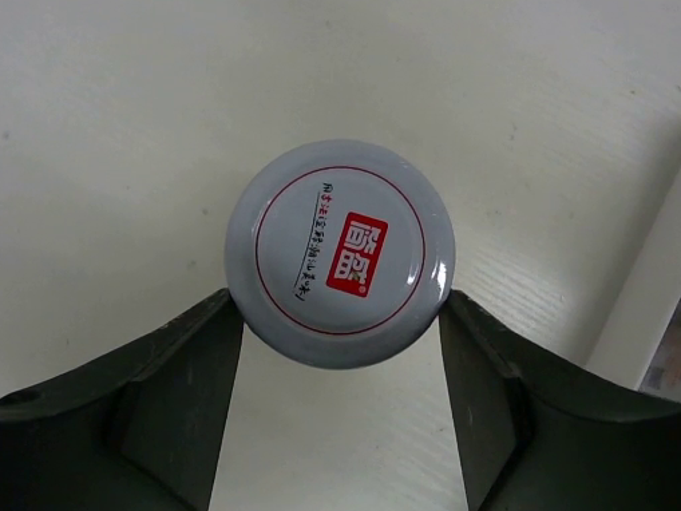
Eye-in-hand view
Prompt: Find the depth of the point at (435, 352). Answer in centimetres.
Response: 22.8

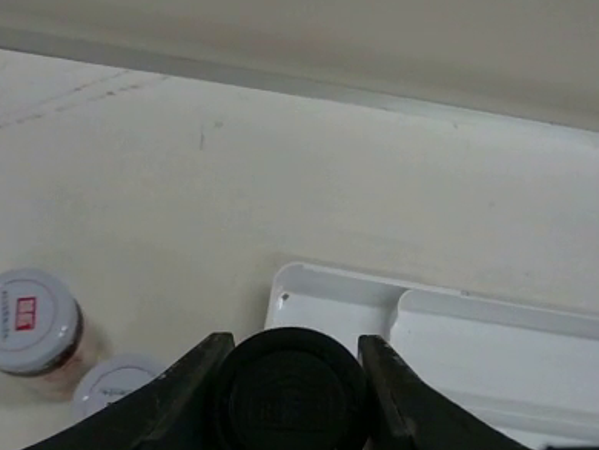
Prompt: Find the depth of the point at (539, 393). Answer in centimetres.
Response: 43.6

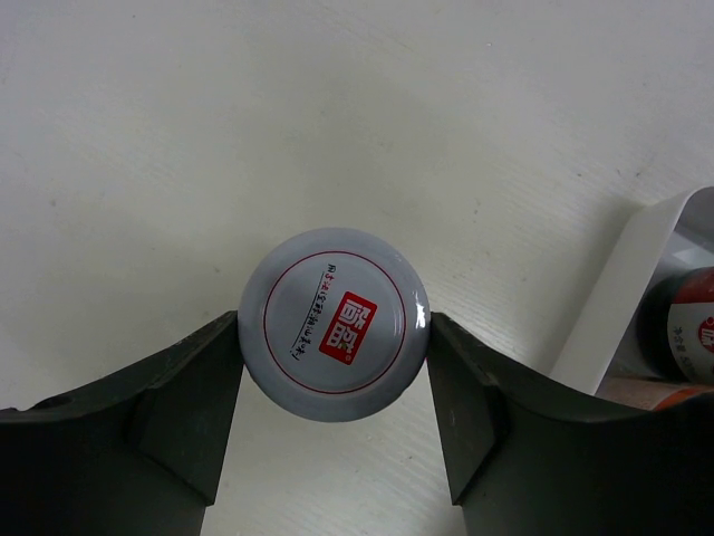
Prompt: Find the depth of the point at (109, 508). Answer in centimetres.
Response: 7.0

